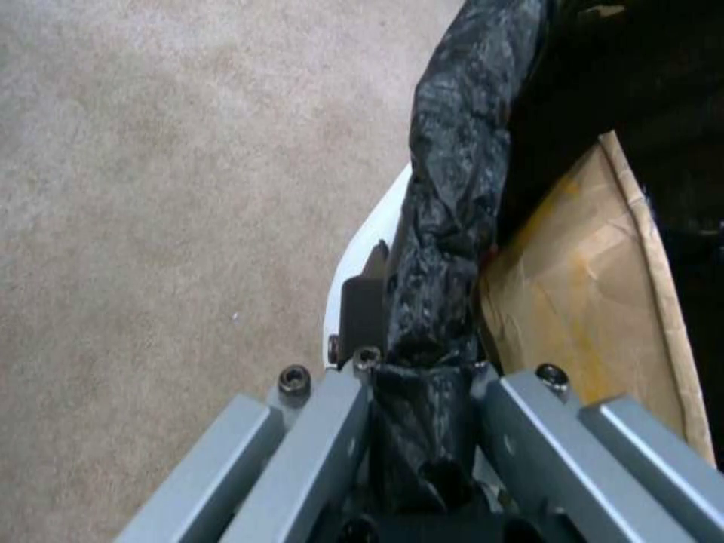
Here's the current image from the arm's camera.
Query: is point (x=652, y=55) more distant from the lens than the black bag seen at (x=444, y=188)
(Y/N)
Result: Y
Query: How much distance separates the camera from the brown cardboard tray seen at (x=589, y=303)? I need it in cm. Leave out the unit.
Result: 14.8
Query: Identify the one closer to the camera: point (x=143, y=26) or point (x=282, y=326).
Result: point (x=282, y=326)
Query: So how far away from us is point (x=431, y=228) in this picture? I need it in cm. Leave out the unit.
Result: 9.7
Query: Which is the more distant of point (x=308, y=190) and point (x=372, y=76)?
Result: point (x=372, y=76)
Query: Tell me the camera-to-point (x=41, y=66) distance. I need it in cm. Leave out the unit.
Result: 55.4
